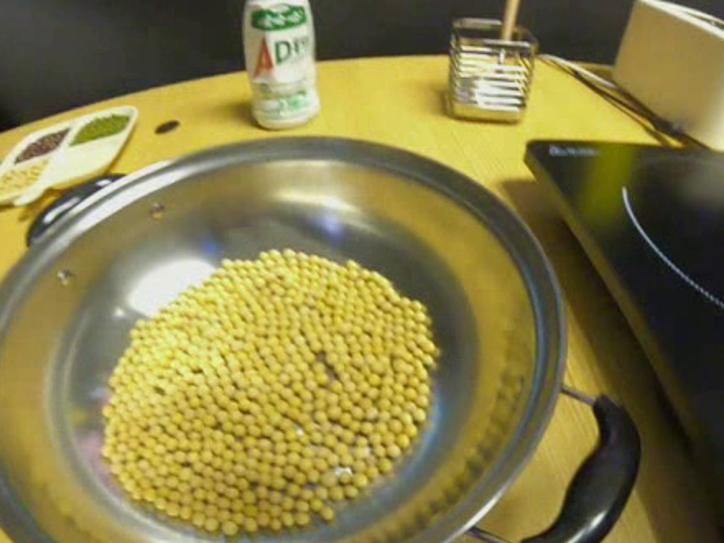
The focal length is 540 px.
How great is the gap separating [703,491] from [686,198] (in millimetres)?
228

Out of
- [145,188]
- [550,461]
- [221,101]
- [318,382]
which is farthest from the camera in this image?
[221,101]

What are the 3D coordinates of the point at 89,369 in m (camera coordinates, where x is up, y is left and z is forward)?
(-0.052, 0.149, 0.256)

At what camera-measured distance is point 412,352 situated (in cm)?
26.7

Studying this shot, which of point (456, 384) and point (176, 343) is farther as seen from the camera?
point (176, 343)

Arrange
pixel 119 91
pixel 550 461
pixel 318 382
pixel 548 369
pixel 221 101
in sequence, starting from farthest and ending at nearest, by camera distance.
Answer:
1. pixel 119 91
2. pixel 221 101
3. pixel 318 382
4. pixel 550 461
5. pixel 548 369

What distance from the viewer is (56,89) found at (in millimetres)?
632

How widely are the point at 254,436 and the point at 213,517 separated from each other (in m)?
0.048

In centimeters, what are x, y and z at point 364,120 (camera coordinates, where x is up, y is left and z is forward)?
(17.4, 0.0, 51.4)

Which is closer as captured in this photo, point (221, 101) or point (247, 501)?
point (247, 501)

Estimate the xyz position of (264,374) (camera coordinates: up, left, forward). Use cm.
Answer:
(-5.8, 5.1, 26.3)

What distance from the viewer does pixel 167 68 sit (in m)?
0.683

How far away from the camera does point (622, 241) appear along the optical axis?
11.18 inches

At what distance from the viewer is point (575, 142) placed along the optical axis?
1.224 ft

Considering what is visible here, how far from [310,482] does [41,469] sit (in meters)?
0.126

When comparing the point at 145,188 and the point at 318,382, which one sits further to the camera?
the point at 145,188

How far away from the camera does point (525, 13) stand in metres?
0.682

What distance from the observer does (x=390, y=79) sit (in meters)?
0.604

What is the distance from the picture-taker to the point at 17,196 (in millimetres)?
434

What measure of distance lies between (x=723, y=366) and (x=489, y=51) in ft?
1.245

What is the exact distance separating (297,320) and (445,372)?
0.089 meters

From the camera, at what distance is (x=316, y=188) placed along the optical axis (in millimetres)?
321

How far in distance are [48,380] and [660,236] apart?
1.176ft
